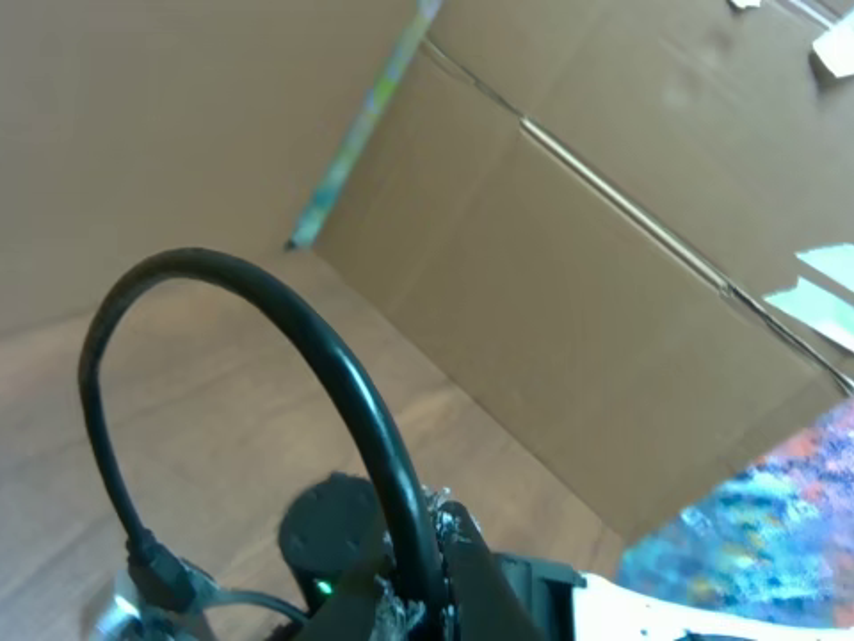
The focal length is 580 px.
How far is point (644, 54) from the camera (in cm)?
76.9
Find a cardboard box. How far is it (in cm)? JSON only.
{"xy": [621, 152], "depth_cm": 81.9}
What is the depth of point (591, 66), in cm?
80.5
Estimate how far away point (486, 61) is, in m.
0.872
